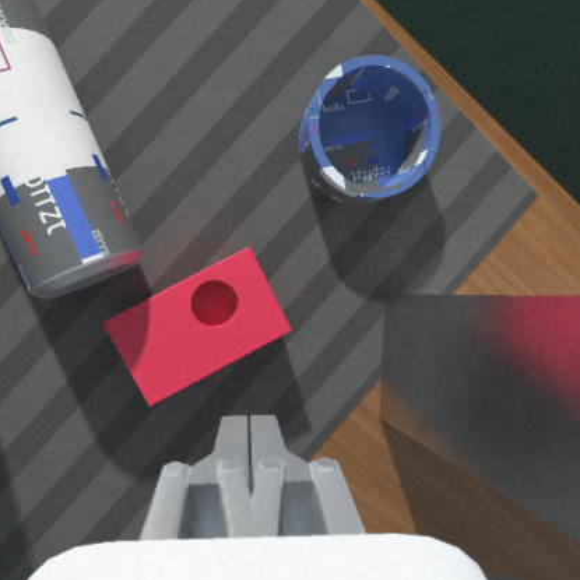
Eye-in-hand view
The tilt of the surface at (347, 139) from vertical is 90 deg.
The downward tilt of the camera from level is 77 deg.
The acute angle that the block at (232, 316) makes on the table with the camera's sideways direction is 27 deg.
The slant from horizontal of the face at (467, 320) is 90 deg.
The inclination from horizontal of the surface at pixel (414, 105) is 87 deg.
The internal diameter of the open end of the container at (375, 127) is 0.06 m.
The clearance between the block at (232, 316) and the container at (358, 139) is 0.05 m.
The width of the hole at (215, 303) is 0.02 m.
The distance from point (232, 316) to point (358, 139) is 0.12 m.
